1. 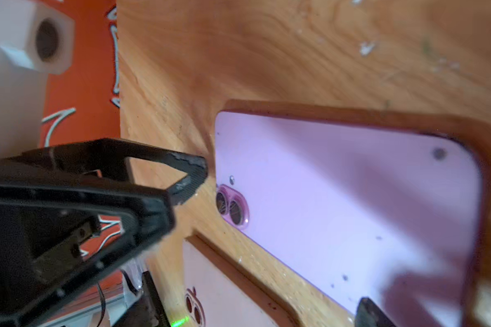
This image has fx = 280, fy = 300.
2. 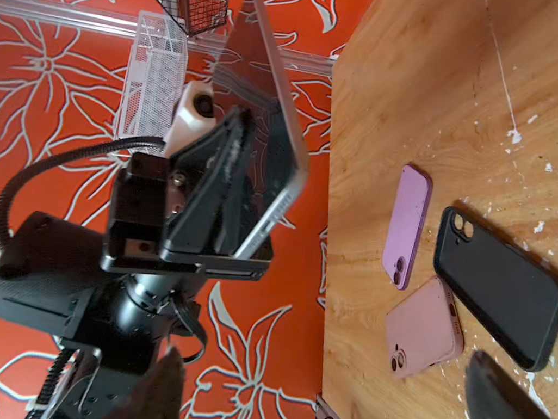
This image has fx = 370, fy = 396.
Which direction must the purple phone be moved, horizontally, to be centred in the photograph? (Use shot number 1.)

left

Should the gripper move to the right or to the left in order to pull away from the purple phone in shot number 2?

left

